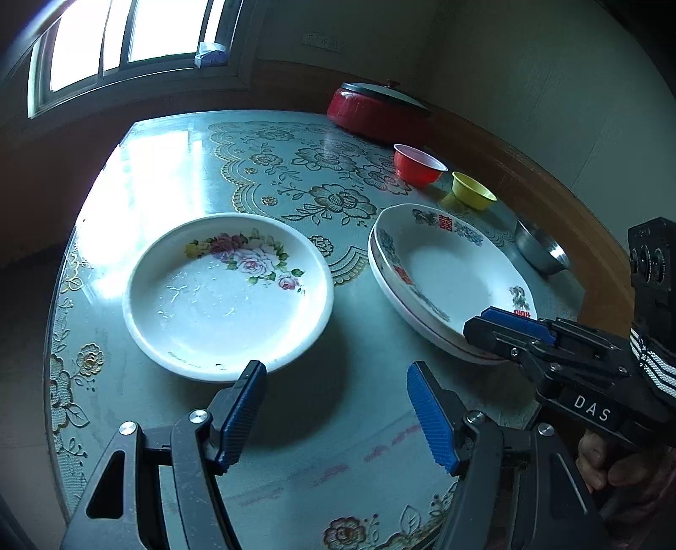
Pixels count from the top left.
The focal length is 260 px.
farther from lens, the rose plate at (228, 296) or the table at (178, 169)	the table
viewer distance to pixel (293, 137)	49 centimetres
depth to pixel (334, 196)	35 centimetres
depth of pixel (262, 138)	45 centimetres
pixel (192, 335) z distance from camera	16 centimetres
